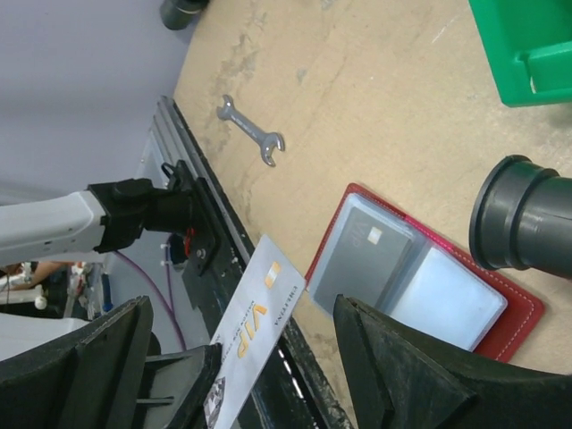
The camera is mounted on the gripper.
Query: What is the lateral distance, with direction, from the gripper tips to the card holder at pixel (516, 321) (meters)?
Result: 0.148 meters to the right
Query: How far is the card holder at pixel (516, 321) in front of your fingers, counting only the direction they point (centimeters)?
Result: 3.1 centimeters
